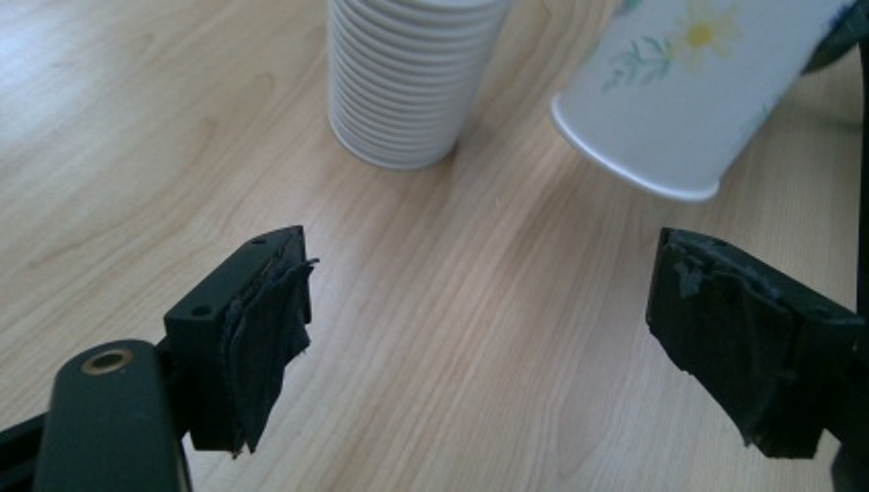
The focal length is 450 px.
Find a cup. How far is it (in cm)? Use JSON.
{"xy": [410, 48], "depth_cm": 16.2}
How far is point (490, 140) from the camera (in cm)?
25.0
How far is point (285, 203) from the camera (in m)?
0.208
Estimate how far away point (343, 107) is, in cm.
20.6
